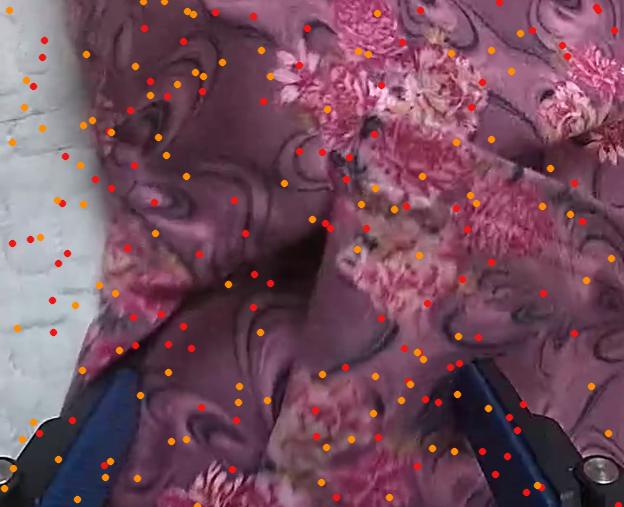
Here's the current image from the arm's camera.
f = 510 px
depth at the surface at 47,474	7.3 cm
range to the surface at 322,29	12.0 cm
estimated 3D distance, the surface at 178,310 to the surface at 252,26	7.4 cm
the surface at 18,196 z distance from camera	13.3 cm
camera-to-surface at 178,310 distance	12.7 cm
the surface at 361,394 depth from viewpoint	11.2 cm
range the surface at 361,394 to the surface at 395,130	5.9 cm
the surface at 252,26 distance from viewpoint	11.6 cm
